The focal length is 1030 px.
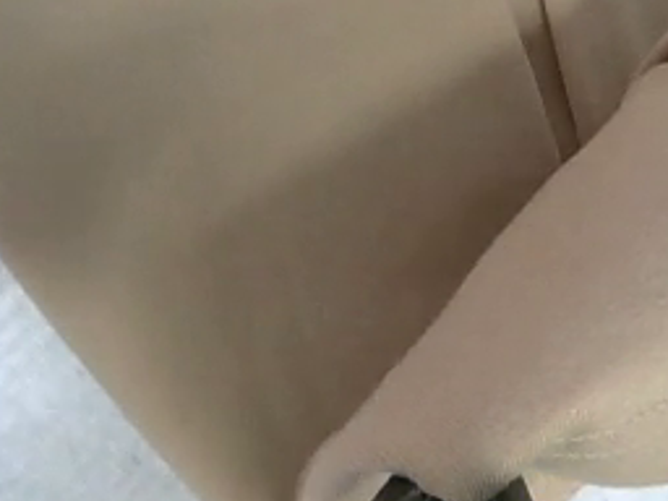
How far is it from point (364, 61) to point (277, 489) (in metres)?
0.10

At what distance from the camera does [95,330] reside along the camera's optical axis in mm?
200

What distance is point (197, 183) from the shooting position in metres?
0.20

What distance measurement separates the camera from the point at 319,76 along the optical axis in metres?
0.21

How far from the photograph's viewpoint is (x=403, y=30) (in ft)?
0.69

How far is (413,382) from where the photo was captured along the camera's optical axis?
144 millimetres

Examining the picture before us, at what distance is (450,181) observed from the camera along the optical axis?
0.23 m

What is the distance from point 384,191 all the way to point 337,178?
0.01m

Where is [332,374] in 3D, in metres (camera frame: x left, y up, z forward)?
(0.000, -0.028, 0.229)

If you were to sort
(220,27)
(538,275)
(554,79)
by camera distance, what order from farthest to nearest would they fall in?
(554,79) > (220,27) > (538,275)

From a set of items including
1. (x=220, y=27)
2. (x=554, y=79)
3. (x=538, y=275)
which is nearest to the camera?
(x=538, y=275)

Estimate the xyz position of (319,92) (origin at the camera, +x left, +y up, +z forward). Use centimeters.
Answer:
(0.2, 3.0, 20.7)

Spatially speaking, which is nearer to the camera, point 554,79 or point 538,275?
point 538,275

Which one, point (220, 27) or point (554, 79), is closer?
point (220, 27)

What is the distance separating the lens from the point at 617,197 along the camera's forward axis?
0.17m

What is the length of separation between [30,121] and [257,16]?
44 millimetres

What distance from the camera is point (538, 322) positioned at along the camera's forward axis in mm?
150

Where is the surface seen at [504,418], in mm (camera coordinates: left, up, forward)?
(-23, -23, 136)

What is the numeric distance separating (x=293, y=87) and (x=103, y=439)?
0.08m

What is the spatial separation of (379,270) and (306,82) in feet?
0.15

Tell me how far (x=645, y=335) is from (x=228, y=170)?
0.291ft

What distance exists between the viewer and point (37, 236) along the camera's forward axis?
0.19 metres
